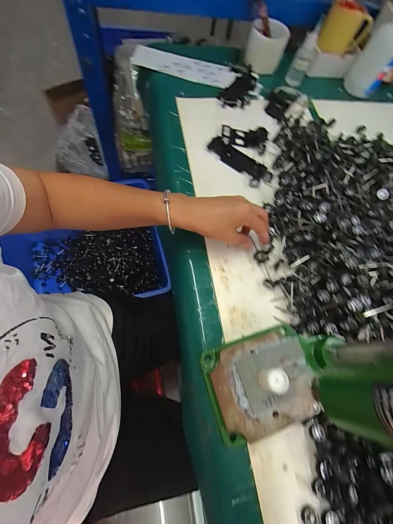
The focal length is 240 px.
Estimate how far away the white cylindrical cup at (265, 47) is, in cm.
56.5
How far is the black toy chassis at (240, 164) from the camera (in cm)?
47.5
